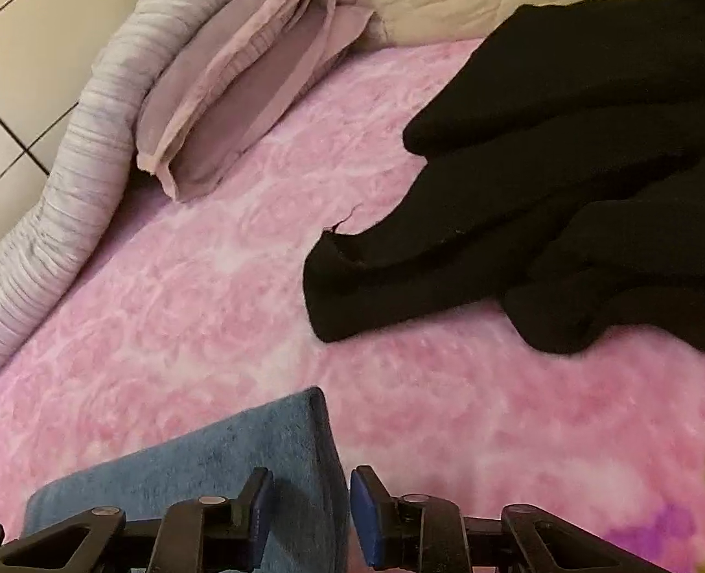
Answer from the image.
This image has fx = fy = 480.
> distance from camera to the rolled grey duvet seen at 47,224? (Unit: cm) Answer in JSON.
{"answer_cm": 67.4}
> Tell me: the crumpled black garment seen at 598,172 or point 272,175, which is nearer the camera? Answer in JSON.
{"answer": "crumpled black garment seen at 598,172"}
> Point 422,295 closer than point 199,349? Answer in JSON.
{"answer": true}
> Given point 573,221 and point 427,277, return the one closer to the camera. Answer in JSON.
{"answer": "point 573,221"}
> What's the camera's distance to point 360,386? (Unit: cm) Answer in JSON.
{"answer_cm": 27.6}
